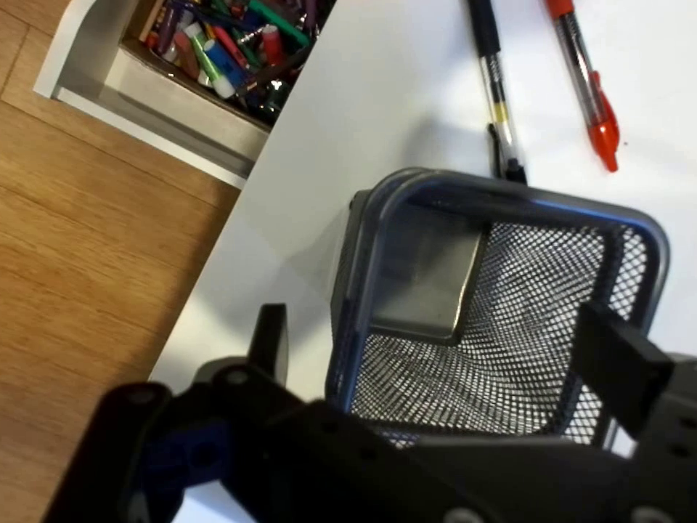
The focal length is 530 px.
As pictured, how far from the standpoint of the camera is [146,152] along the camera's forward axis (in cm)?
96.3

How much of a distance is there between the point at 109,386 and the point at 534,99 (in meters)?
1.01

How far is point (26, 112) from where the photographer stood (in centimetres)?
91.6

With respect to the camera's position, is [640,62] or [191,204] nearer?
[640,62]

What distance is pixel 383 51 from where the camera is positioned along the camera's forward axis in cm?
27.4

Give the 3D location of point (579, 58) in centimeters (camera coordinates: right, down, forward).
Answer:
(12.0, -10.6, 28.3)

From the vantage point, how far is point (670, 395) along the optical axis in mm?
102

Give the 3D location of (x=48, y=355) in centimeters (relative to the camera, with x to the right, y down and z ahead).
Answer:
(-58.2, 18.2, 101.3)

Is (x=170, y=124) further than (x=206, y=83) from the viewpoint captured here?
Yes

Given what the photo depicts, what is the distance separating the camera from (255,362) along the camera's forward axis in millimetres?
124

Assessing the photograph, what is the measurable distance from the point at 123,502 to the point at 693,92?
0.34 m

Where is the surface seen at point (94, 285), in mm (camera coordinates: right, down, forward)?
(-484, 45, 999)

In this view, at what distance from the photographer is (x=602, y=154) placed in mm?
296

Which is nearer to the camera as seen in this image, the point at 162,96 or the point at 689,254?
the point at 689,254

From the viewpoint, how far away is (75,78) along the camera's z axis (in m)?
0.53

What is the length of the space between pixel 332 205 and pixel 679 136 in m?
0.20

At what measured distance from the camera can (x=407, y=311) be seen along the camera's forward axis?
0.999 feet

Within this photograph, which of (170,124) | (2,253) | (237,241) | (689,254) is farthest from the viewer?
(2,253)

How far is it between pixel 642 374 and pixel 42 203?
1.04m

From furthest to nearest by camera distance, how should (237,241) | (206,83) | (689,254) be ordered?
(206,83) → (689,254) → (237,241)

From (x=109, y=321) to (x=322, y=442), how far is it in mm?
1042

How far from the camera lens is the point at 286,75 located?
0.59 m

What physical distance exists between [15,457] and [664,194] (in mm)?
1203
